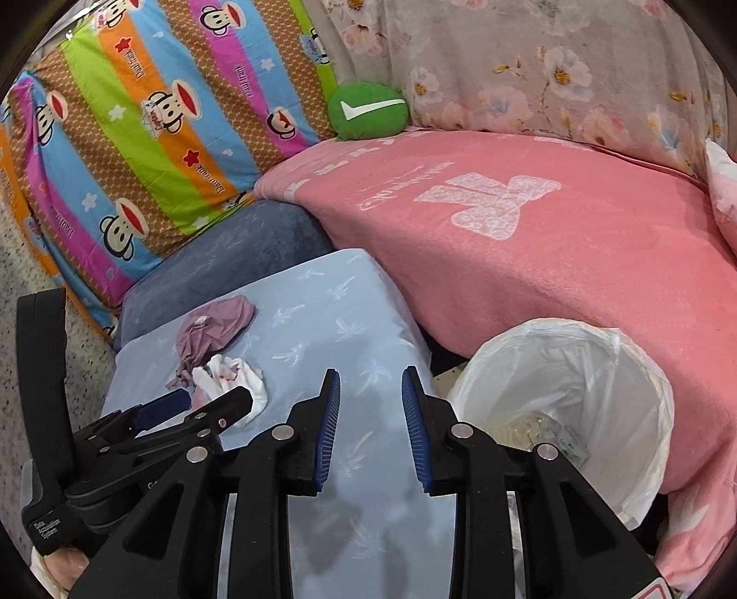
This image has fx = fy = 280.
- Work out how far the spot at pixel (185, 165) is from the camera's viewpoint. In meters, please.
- 0.760 meters
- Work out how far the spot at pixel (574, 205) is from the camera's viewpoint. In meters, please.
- 0.383 meters
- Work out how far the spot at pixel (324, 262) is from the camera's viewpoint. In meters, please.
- 0.520 meters
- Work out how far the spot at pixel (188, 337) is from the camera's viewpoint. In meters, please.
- 0.371 meters
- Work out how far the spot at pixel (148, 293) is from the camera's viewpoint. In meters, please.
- 0.702 meters
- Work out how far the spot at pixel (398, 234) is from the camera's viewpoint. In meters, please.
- 0.482 meters
